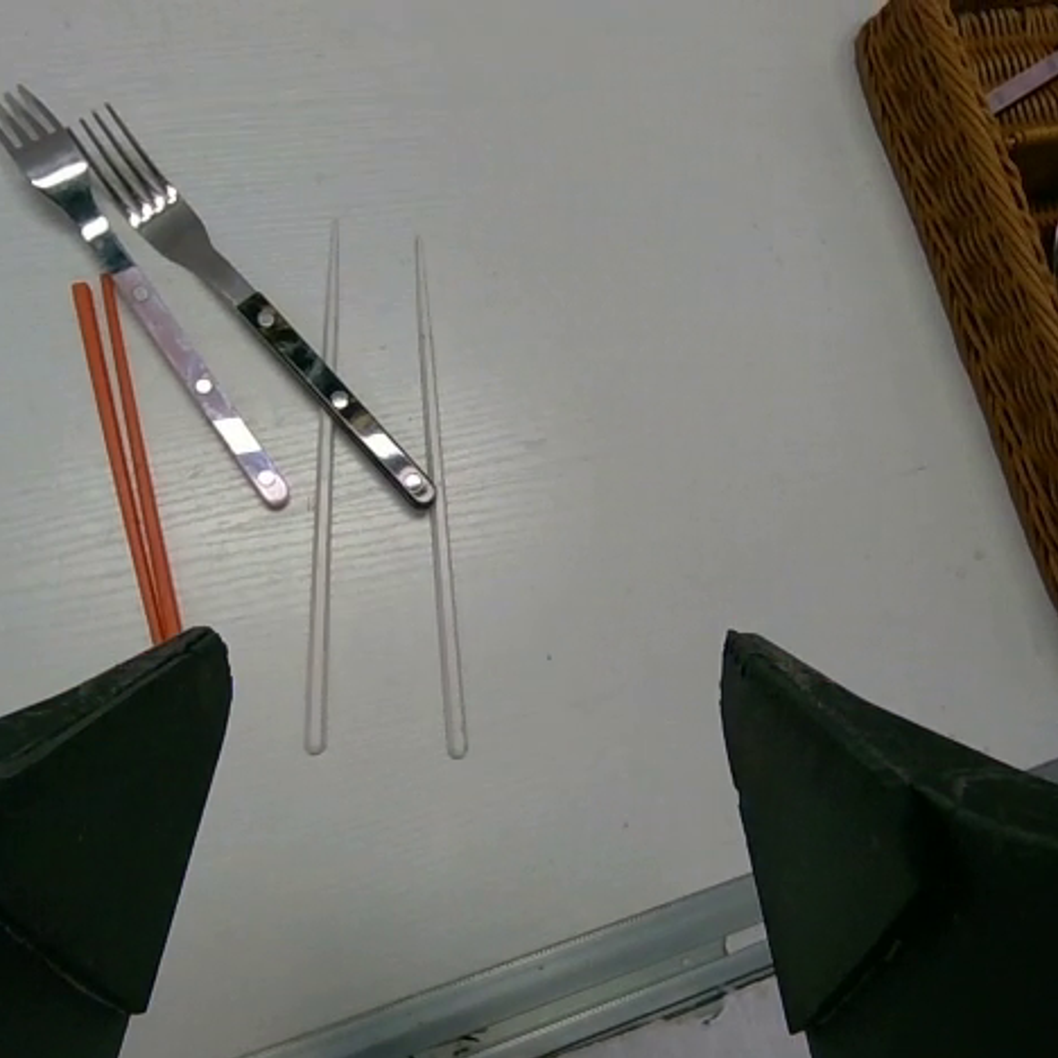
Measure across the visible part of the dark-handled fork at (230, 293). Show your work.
Physical size ≈ 21.7 cm
Edges: (82, 120), (409, 501)
Size in the image = sqrt((409 - 82)^2 + (501 - 120)^2) = 502 px
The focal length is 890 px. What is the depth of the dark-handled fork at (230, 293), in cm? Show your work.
Depth = focal length * physical size / size in the image = 890 * 21.7 / 502 = 38.5 cm
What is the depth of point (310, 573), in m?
0.37
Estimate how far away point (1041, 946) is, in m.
0.06
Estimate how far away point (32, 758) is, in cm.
8.9
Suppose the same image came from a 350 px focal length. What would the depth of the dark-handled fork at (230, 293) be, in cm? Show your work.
Depth = focal length * physical size / size in the image = 350 * 21.7 / 502 = 15.1 cm
